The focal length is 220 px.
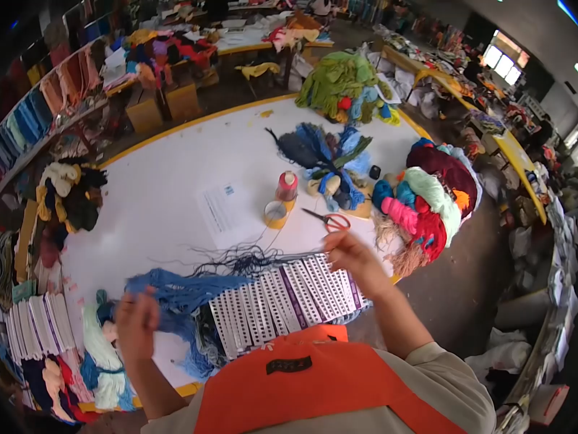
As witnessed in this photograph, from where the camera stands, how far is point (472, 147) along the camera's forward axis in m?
1.977

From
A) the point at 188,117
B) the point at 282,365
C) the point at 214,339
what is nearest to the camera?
the point at 282,365

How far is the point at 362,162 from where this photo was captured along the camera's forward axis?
1.061 meters

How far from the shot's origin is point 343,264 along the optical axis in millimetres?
365

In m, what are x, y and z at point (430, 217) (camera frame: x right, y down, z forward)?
(0.602, 0.001, 0.810)

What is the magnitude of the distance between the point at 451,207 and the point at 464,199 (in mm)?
170

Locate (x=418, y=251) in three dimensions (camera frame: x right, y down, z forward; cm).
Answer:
(55.6, 14.9, 83.4)

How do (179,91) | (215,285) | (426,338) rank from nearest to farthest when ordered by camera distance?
1. (426,338)
2. (215,285)
3. (179,91)

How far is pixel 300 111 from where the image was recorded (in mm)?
1218

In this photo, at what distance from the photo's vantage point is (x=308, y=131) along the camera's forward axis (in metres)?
1.110

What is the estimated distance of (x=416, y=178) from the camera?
0.831 metres

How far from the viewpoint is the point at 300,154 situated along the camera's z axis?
102.1cm

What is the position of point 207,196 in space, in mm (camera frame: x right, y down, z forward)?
(-344, -89, 898)

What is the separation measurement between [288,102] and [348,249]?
3.861ft

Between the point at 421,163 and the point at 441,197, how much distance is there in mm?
226

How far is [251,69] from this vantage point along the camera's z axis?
1888 mm

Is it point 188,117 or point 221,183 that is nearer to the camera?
point 221,183

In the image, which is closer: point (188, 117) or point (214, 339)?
point (214, 339)

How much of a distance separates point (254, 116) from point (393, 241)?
0.977 m

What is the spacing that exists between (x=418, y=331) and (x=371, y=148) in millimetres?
1034

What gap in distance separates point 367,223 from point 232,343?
0.706m

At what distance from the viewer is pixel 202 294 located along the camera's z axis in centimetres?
69.9

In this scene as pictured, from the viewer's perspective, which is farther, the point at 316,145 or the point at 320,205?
the point at 316,145
